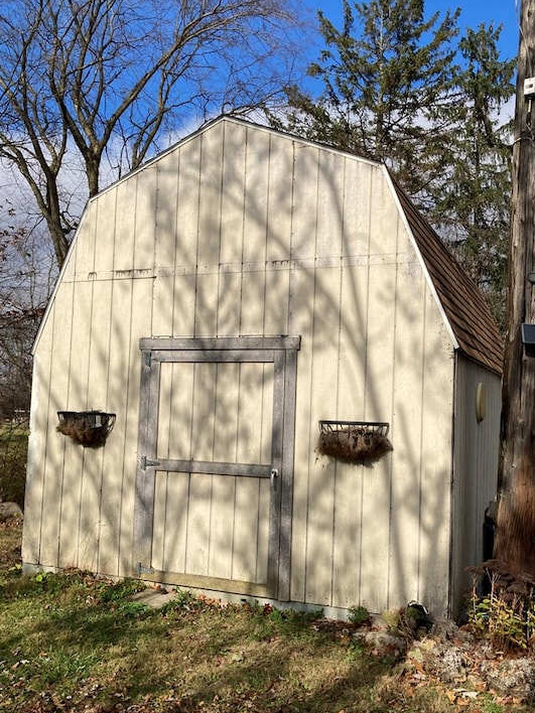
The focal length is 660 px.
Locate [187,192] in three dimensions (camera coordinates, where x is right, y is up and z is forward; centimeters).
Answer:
(-74, 151, 618)

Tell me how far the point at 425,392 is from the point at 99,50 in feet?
38.3

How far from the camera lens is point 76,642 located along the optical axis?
15.7ft

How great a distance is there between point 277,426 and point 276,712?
2.36 meters

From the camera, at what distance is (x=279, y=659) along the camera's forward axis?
4.45 metres

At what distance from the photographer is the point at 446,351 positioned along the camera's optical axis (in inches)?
198

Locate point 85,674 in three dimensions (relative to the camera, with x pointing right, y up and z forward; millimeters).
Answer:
(-1186, -2067, 4214)

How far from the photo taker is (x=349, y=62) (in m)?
19.3

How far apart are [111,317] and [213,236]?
1.30 metres

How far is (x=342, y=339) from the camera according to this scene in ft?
17.8

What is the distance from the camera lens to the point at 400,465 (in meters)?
5.09

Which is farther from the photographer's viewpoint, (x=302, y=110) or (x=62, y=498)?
(x=302, y=110)

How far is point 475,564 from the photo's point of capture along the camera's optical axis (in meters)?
5.92

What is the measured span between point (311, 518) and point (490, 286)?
15435 mm

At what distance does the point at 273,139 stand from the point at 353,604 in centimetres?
397

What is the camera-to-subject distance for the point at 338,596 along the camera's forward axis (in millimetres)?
5184

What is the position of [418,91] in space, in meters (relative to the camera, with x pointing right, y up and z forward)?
(4.33, 7.58, 19.14)

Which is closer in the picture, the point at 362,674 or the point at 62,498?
the point at 362,674

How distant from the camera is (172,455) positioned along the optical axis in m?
6.00

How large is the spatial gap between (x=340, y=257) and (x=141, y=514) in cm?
292

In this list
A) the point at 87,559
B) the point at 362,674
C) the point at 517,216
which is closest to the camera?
the point at 362,674

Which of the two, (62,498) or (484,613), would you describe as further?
(62,498)

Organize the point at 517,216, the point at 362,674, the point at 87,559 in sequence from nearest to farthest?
1. the point at 362,674
2. the point at 517,216
3. the point at 87,559
